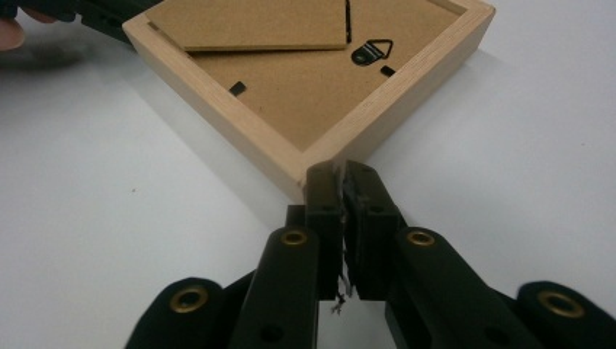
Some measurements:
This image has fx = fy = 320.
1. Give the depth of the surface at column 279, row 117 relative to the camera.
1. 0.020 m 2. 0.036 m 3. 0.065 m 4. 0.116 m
4.
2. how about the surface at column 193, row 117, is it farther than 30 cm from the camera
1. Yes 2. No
2.
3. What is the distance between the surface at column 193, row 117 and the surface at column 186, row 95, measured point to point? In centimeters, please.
1.6 cm.
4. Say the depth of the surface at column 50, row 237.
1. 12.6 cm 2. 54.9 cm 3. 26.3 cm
1.
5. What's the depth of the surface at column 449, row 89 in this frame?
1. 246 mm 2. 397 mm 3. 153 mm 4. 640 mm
3.
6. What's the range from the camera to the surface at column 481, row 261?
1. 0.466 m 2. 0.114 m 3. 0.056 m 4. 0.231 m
2.
